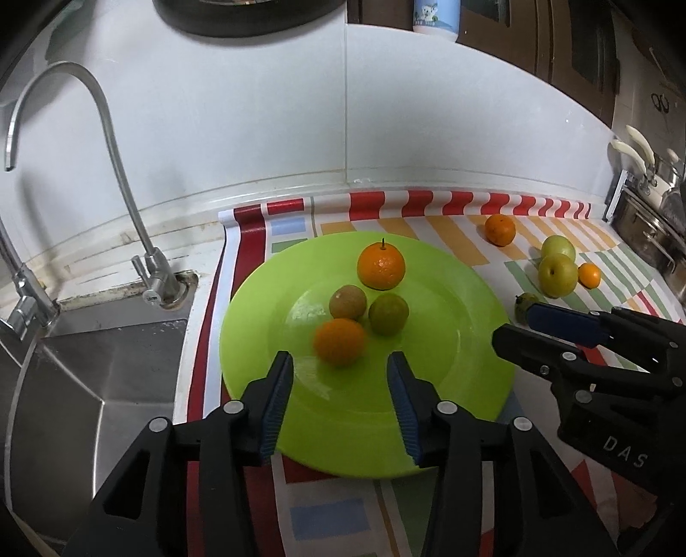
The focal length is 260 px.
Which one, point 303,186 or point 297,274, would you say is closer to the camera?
point 297,274

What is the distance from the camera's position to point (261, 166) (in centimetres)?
27.1

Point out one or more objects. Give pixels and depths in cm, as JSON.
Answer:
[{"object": "green tomato", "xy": [388, 313], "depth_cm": 18.2}, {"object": "green plate", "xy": [462, 343], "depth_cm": 18.1}, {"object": "tangerine", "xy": [381, 265], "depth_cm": 20.8}, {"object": "brown fruit", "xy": [347, 302], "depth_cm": 18.7}]

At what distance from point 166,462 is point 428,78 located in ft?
1.238

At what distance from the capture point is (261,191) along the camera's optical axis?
288mm

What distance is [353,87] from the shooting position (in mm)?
224

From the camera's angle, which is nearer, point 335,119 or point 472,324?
point 472,324

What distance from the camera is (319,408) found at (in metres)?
0.148

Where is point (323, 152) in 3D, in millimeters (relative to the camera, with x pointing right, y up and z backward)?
(-19, 161, -275)

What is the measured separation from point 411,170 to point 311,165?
0.130 metres

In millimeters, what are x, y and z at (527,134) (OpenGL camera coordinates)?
(294, 247, -279)

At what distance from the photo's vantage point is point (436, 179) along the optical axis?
12.63 inches

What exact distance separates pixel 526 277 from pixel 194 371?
0.343 metres

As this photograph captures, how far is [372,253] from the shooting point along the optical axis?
0.692 ft

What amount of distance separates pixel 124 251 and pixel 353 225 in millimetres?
319

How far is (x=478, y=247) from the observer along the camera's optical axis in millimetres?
285

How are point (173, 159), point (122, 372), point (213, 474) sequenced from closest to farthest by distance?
point (213, 474) → point (122, 372) → point (173, 159)

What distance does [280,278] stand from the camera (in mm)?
223
